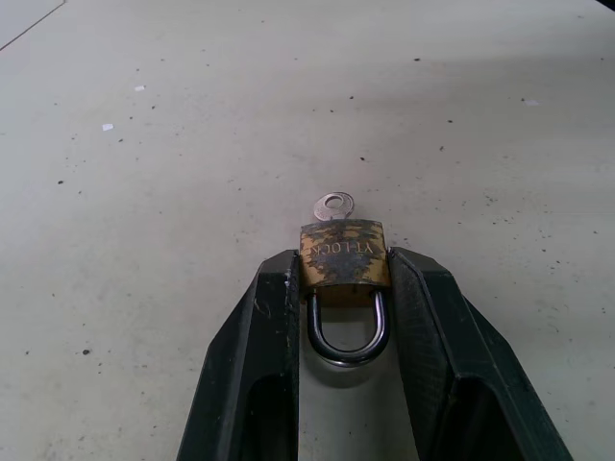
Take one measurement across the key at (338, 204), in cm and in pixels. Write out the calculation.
Real size: about 1.2 cm
Opposite edges: (314, 208), (353, 203)
Apparent size = sqrt((353 - 314)^2 + (208 - 203)^2) = 39 px
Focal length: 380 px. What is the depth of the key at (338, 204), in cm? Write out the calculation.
Distance = focal length * real size / apparent size = 380 * 1.2 / 39 = 11.7 cm
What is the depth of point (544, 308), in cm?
9.5
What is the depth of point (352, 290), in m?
0.09
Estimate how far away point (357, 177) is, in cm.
13.2
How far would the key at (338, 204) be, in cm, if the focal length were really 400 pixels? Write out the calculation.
Distance = focal length * real size / apparent size = 400 * 1.2 / 39 = 12.3 cm
